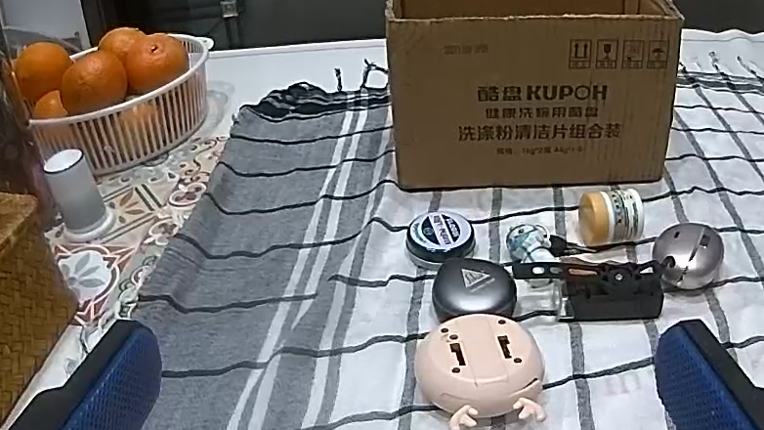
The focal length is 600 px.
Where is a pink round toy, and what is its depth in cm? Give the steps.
Location: (476, 365)
Opposite edges: (416, 379), (542, 362)
Apparent size = √((542 − 416)² + (379 − 362)²) = 127 px
Real size ≈ 6.7 cm
Distance = focal length × real size ÷ apparent size = 600 × 6.7 ÷ 127 = 31.7 cm
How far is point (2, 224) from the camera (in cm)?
33.3
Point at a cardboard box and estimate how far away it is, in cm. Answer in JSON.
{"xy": [520, 78], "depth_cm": 44.5}
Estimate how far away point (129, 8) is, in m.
1.784
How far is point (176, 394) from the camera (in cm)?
32.5
